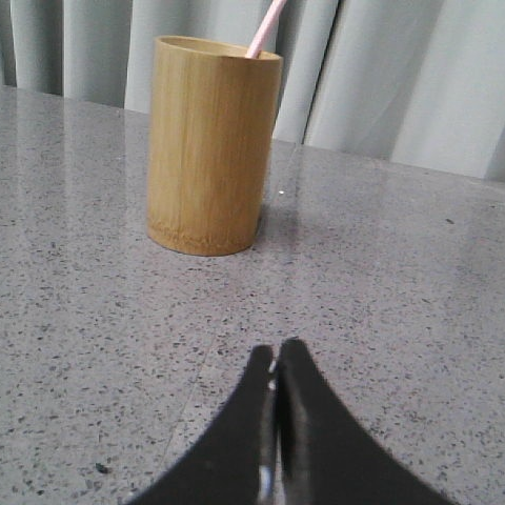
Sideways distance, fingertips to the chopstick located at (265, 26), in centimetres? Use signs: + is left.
+1.2
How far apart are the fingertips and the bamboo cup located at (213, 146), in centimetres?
21.7
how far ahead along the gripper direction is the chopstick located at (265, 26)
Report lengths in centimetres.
28.4
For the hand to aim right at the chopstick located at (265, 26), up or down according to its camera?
up
